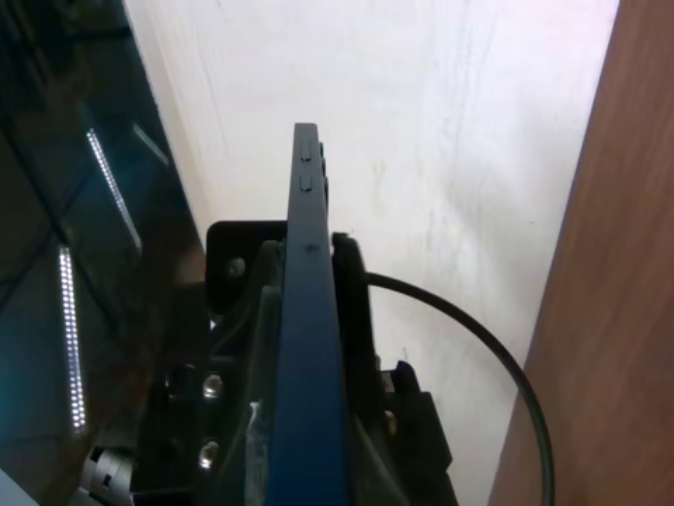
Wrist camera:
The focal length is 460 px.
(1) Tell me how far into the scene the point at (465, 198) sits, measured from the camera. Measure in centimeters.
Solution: 47.8 centimeters
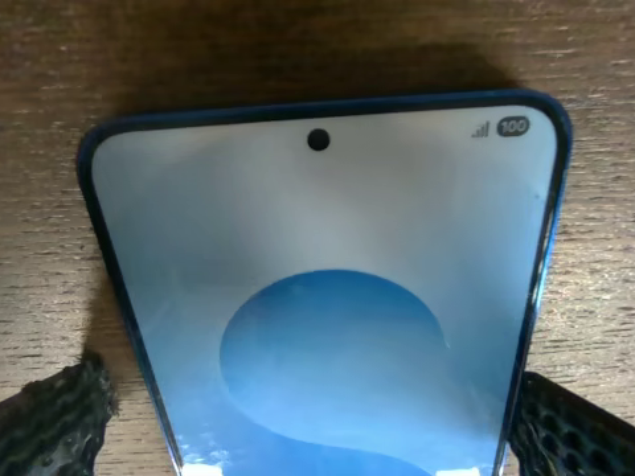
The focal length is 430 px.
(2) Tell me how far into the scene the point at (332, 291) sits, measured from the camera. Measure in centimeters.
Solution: 7.8 centimeters
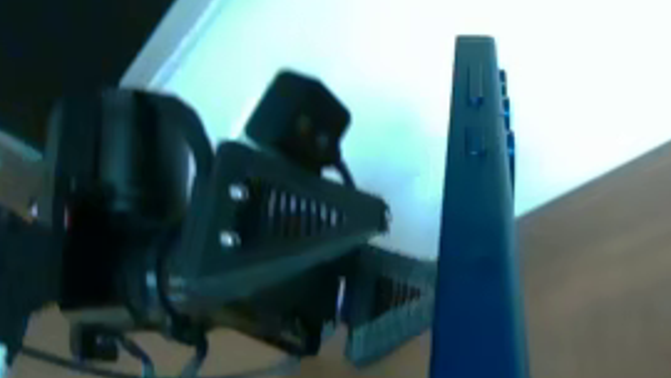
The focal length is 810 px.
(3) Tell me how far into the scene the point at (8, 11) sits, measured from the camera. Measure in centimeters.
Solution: 159.6 centimeters
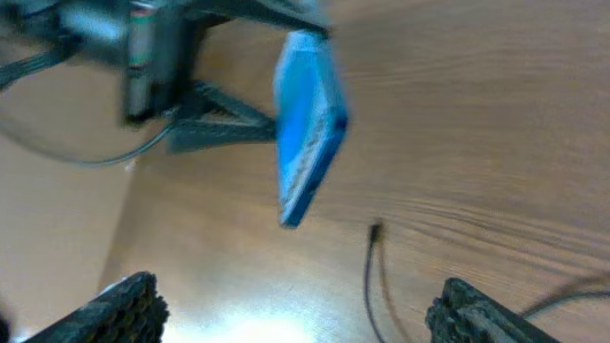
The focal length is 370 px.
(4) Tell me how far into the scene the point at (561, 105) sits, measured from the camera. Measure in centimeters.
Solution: 31.5 centimeters
